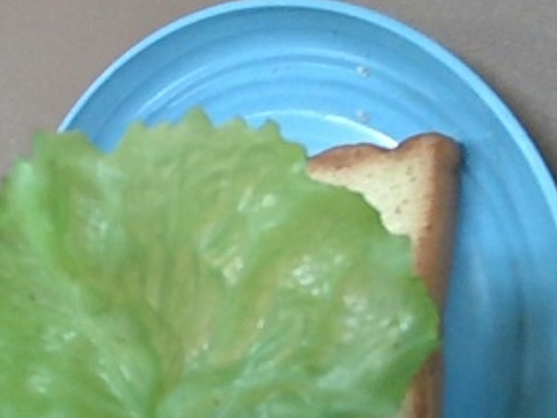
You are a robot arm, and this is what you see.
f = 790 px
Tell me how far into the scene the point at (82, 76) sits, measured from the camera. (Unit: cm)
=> About 31.5 centimetres
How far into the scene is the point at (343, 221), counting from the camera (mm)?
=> About 140 millimetres
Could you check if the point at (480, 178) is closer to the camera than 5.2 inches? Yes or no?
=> No
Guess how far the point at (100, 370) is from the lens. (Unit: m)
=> About 0.131 metres
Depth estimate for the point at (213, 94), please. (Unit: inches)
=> About 10.5 inches
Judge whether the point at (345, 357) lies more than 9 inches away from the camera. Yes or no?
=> No
